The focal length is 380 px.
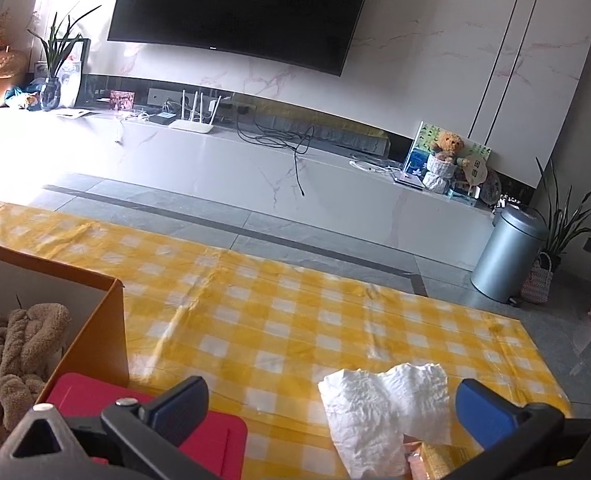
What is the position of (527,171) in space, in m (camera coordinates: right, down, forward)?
(1.202, -0.400, 1.750)

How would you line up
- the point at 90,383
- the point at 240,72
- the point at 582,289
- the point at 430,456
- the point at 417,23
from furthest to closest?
the point at 582,289
the point at 240,72
the point at 417,23
the point at 430,456
the point at 90,383

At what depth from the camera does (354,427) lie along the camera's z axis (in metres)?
0.303

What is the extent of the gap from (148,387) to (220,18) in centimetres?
167.4

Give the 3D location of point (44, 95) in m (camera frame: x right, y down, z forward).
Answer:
(-1.334, -0.804, 1.624)

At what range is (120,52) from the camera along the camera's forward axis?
171.2 cm

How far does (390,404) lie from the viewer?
33.5 centimetres

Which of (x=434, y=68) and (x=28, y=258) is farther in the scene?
(x=434, y=68)

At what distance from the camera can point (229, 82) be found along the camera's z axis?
1.755m

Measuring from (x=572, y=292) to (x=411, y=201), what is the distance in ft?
4.168

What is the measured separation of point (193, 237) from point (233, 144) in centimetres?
46.3

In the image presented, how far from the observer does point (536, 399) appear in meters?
0.414

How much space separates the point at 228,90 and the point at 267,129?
0.279 metres

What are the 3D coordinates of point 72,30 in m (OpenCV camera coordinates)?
(-1.256, -1.202, 1.647)

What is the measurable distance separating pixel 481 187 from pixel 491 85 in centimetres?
52.4

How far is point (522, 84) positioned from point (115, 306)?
6.504 ft

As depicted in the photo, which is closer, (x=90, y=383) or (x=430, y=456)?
(x=90, y=383)

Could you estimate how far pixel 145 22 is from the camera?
5.080ft

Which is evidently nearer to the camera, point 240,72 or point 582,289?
point 240,72

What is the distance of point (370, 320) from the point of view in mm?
505

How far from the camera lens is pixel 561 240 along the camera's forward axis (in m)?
1.651

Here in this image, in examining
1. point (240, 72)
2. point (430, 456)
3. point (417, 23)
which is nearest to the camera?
point (430, 456)

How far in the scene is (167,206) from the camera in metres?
1.608
